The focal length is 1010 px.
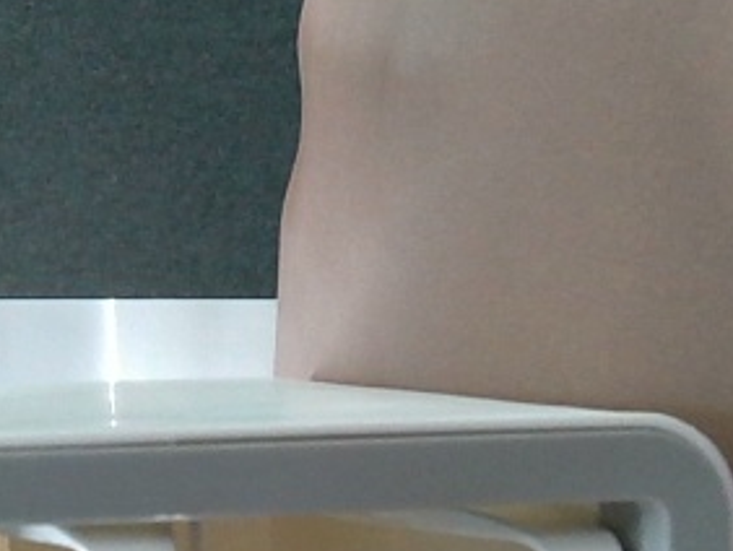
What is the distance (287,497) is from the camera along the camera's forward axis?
0.136 meters

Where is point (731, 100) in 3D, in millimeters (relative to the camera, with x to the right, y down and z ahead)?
(57, -28, 172)

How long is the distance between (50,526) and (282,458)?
0.108ft

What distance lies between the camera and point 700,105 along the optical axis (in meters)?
0.181

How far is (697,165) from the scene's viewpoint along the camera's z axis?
0.595ft

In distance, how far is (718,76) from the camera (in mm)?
176

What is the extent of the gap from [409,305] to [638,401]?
0.145 meters

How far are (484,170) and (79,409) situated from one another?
0.135 m

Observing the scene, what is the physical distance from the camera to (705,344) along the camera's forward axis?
0.177 meters

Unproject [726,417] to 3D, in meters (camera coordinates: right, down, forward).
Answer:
(0.057, 0.023, 0.171)

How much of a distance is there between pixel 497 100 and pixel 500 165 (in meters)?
0.017

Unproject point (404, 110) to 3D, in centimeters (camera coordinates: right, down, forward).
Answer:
(1.1, -5.5, 34.8)

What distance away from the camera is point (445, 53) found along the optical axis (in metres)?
0.307

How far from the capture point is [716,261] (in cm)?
17.6

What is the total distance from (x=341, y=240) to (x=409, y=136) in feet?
0.335

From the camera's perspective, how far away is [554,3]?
9.27 inches

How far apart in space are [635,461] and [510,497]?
0.020 metres

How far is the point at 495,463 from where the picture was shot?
0.146 meters
